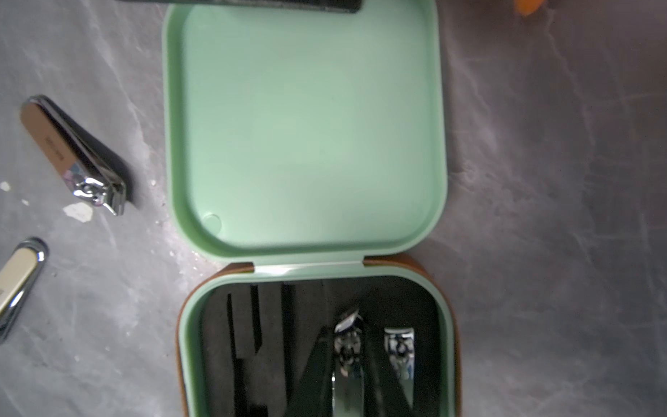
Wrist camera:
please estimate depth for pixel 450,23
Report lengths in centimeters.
Looks like 9.8 cm.
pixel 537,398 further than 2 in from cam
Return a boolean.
True
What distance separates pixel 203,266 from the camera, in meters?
About 0.113 m from the camera.
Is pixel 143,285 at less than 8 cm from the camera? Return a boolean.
False
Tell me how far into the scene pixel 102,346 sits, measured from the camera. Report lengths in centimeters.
I'd estimate 12.0 cm.
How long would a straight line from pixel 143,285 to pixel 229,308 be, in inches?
I get 1.8 in.
